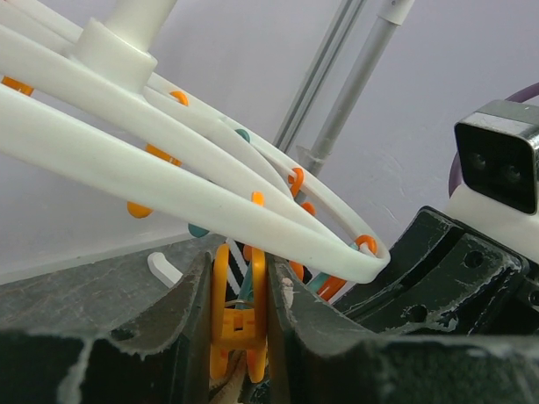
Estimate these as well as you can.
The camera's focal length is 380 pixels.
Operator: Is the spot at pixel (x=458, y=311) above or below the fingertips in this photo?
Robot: below
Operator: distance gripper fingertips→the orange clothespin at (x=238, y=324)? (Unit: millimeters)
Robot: 30 millimeters
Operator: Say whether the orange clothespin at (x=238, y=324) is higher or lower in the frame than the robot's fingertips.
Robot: lower
